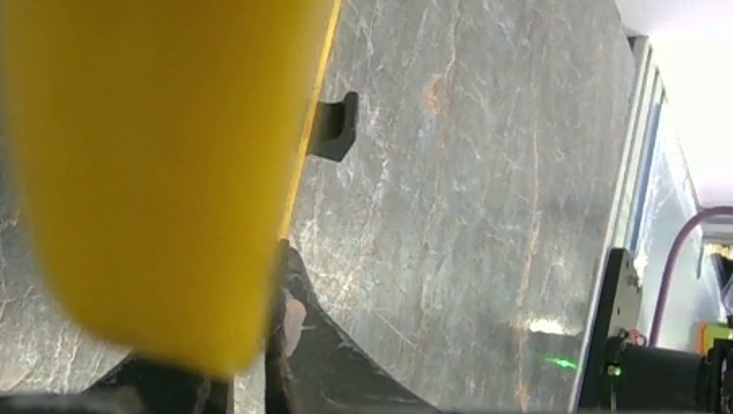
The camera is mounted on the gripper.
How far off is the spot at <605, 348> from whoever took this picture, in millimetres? 548 millimetres
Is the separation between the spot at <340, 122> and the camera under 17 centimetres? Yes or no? No
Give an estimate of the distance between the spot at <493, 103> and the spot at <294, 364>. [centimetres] 32.4 centimetres
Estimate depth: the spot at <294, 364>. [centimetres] 8.5 centimetres
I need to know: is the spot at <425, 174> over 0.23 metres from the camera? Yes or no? Yes
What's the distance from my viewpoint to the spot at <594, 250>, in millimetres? 545 millimetres
